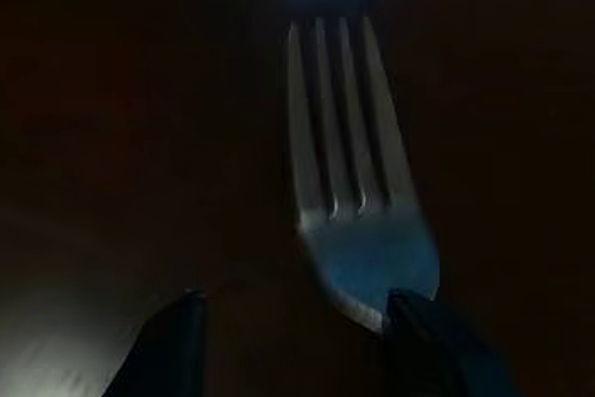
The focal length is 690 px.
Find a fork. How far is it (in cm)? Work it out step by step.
Pixel: (355, 166)
Endpoints: (293, 187), (406, 156)
Span in the image = sqrt((406 - 293)^2 + (187 - 156)^2) = 117 px
Physical span: about 2.2 cm
Distance = focal length * physical span / span in the image = 690 * 2.2 / 117 = 13.0 cm
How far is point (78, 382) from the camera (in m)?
0.11
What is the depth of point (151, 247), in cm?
11.9
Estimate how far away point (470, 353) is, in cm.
8.1
